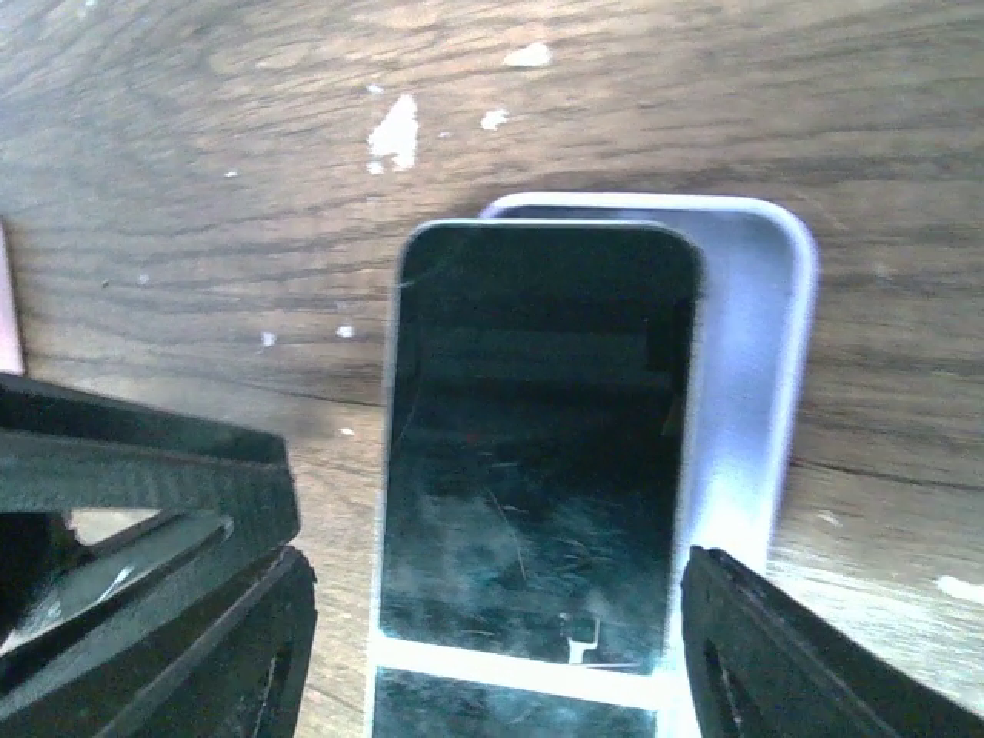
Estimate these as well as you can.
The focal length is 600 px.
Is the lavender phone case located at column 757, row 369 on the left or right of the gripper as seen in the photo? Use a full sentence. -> With the gripper as reference, the lavender phone case located at column 757, row 369 sits to the right.
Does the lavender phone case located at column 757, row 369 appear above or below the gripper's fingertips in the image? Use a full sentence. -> The lavender phone case located at column 757, row 369 appears above the gripper's fingertips in the image.
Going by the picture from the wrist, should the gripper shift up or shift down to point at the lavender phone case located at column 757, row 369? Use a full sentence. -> In the gripper's camera frame, the direction toward the lavender phone case located at column 757, row 369 is up.
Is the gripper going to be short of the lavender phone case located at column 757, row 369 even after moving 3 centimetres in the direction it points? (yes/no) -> Yes
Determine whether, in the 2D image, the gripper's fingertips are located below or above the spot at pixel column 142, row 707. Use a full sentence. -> The gripper's fingertips appear above the spot at pixel column 142, row 707 in the 2D image.
